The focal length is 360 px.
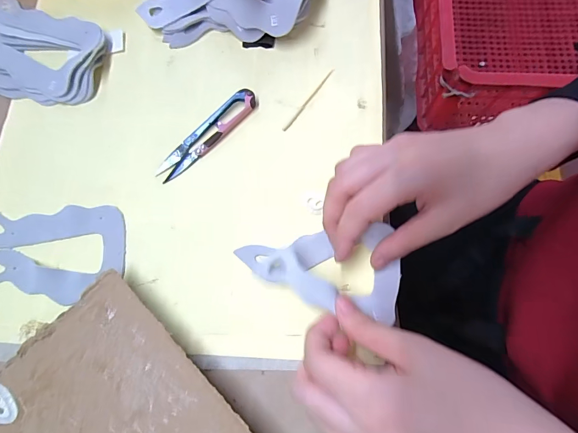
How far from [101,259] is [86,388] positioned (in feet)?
0.299

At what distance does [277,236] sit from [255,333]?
73mm

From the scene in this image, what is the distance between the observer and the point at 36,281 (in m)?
0.272

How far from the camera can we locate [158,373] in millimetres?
230

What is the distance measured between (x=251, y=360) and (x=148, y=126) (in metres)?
0.203

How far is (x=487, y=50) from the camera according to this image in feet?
2.442

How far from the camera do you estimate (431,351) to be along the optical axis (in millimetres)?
196

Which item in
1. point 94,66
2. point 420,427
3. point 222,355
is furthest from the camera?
point 94,66

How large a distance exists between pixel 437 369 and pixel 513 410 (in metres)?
0.036

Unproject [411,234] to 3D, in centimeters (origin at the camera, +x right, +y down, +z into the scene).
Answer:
(8.0, 1.2, 23.5)

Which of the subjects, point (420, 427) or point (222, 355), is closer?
point (420, 427)

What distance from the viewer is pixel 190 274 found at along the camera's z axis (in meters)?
0.269

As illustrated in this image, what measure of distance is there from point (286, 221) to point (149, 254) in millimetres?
107

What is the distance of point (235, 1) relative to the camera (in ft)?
0.985

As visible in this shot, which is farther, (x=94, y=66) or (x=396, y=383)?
(x=94, y=66)

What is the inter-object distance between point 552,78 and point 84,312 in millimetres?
642

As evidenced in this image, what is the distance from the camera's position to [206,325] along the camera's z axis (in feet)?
0.854

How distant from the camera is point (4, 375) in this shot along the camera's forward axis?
232 millimetres

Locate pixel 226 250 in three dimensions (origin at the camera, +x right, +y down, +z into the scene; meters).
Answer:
(-0.048, 0.026, 0.273)

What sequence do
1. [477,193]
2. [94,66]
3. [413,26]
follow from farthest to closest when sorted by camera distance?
1. [413,26]
2. [94,66]
3. [477,193]

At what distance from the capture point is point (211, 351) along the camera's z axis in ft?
0.839

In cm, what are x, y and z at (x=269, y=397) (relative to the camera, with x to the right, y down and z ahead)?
(-1.3, 12.5, 24.7)

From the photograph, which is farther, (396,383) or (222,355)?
(222,355)
